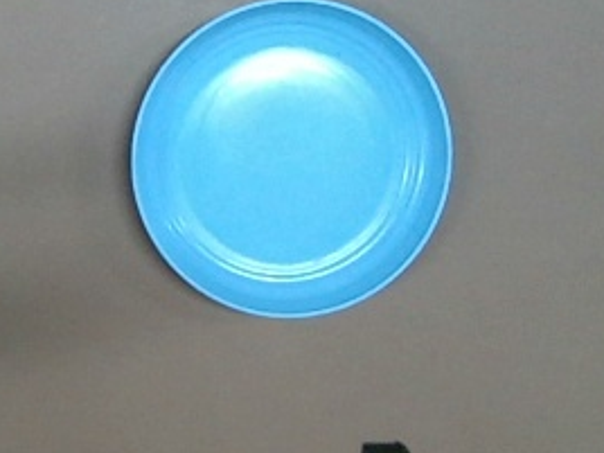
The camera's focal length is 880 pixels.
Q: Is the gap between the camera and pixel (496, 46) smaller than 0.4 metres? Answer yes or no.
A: No.
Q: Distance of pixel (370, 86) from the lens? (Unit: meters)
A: From the lens, pixel (370, 86) is about 0.559 metres away.
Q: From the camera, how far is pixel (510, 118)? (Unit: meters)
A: From where the picture was taken, pixel (510, 118) is about 0.586 metres away.
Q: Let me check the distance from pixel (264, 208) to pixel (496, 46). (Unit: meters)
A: A string stretched from pixel (264, 208) to pixel (496, 46) would measure 0.181 metres.
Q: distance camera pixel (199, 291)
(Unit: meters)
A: The depth of pixel (199, 291) is 0.569 metres.
